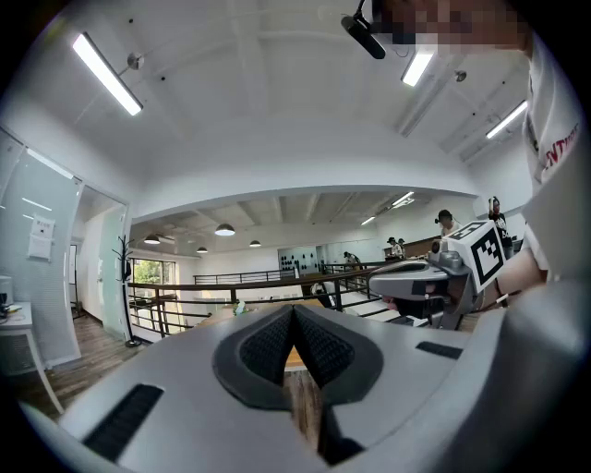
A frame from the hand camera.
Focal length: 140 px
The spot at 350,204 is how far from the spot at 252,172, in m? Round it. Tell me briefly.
About 4.8 meters, straight-line.
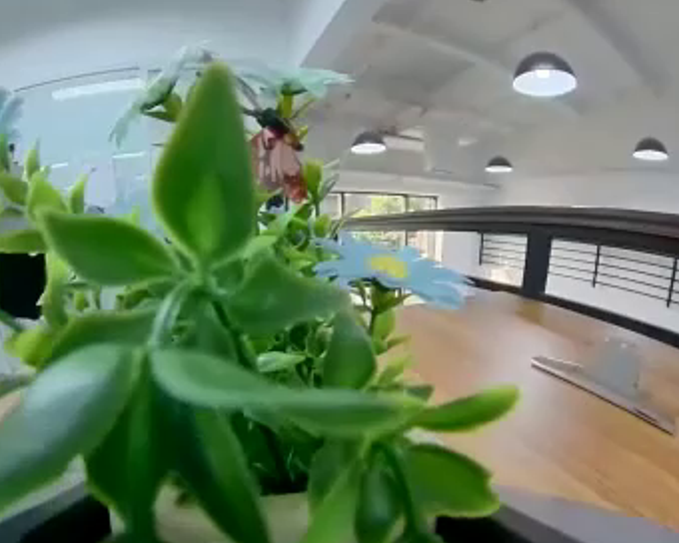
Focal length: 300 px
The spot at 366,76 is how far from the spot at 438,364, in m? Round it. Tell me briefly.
About 5.1 meters, straight-line.
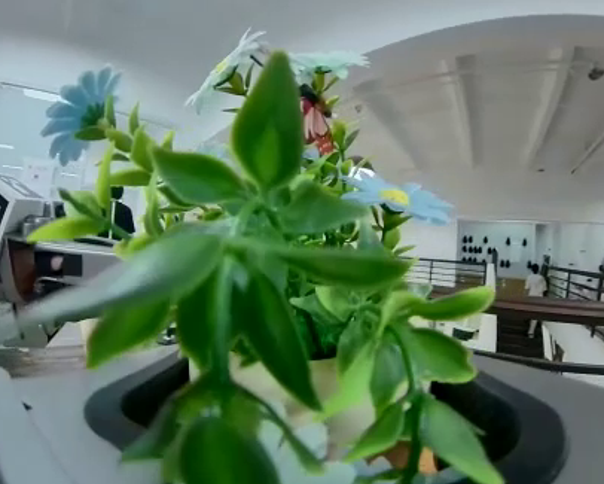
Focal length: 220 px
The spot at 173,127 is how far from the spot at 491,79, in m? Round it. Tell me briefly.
About 4.3 meters, straight-line.
